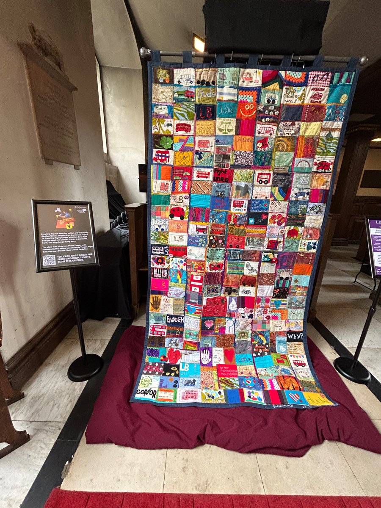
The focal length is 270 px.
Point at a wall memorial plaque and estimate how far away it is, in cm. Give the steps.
Location: (52, 108)
Endpoints: (40, 37), (75, 168)
Size in the image = sqrt((75 - 40)^2 + (168 - 37)^2) = 136 px
Actual size ≈ 112.5 cm
Depth = focal length * actual size / size in the image = 270 * 112.5 / 136 = 223.3 cm
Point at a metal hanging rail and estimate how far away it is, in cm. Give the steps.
Location: (246, 56)
Endpoints: (139, 51), (366, 60)
Size in the image = sqrt((366 - 139)^2 + (60 - 51)^2) = 227 px
Actual size ≈ 146.7 cm
Depth = focal length * actual size / size in the image = 270 * 146.7 / 227 = 174.5 cm
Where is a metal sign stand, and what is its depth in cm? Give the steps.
Location: (84, 360)
Endpoints: (73, 268), (86, 380)
Size in the image = sqrt((86 - 73)^2 + (380 - 268)^2) = 113 px
Actual size ≈ 87.0 cm
Depth = focal length * actual size / size in the image = 270 * 87.0 / 113 = 207.9 cm
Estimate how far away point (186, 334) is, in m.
2.167
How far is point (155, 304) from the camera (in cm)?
213.8
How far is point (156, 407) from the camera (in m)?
1.805
